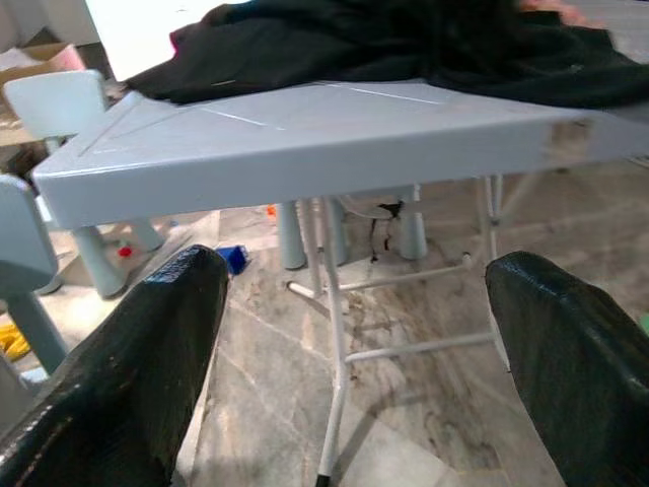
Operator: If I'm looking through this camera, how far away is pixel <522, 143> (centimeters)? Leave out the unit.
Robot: 29.0
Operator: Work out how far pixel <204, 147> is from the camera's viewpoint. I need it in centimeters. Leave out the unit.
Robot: 28.6
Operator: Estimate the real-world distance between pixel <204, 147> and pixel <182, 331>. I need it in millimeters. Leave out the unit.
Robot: 237
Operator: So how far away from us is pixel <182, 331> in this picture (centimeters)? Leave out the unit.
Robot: 7.2
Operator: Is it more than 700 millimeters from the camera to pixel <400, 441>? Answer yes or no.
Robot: yes
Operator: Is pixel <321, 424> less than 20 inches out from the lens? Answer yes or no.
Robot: no
